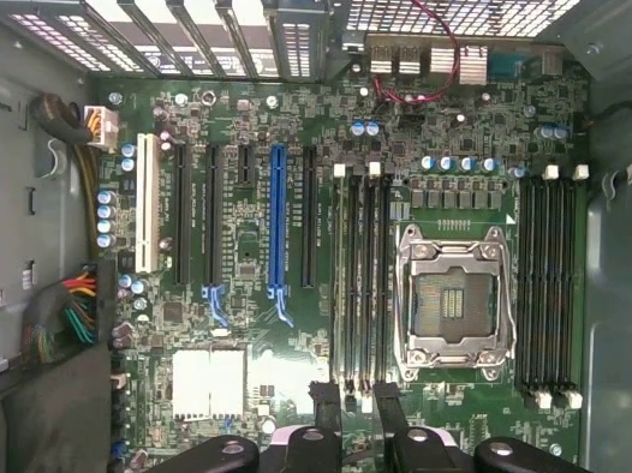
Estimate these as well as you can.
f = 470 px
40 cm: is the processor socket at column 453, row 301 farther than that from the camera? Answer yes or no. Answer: no
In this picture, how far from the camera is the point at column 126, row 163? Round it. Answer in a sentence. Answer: That's 30 cm.
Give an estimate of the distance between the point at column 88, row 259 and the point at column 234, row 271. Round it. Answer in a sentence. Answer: It's about 9 cm.
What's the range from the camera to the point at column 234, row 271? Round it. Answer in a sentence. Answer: The camera is 31 cm from the point at column 234, row 271.
